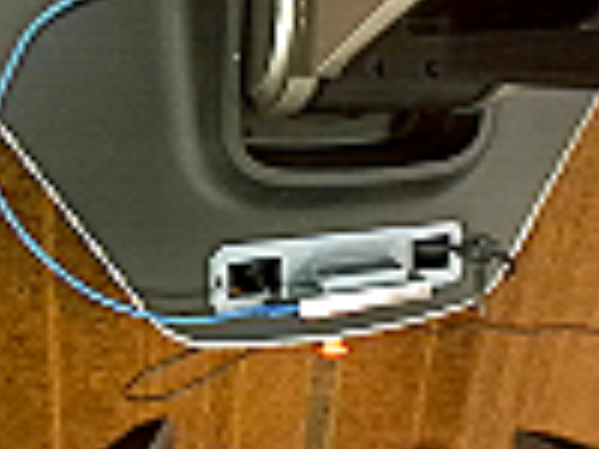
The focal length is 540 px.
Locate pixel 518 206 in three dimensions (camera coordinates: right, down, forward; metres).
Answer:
(0.195, -0.017, 0.512)

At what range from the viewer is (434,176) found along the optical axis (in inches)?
18.32

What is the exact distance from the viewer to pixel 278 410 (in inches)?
36.14

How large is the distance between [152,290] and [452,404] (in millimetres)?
867

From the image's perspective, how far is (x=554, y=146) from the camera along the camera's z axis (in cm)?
51.6

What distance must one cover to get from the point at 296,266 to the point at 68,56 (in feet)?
0.708

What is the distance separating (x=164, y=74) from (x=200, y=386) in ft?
1.994

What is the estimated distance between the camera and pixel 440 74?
23.6 centimetres

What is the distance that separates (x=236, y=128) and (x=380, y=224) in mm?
162

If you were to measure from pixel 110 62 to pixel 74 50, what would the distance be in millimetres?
22

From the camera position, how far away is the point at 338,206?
43.0 centimetres

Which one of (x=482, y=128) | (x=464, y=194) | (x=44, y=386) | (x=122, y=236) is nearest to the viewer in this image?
(x=122, y=236)

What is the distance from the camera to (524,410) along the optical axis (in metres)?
1.190

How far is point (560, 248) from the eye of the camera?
3.510ft

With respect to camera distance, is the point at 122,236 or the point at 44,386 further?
the point at 44,386

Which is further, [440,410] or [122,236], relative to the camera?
[440,410]

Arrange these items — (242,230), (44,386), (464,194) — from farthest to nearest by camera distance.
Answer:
(44,386)
(464,194)
(242,230)

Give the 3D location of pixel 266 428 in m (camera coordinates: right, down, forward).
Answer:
(-0.057, 0.342, 0.919)

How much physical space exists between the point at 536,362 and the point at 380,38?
41.87 inches

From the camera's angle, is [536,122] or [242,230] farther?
[536,122]

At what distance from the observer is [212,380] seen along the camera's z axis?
841mm

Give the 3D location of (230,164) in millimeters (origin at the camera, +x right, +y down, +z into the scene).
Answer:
(-48, -41, 370)

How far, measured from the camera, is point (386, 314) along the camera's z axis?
1.492ft
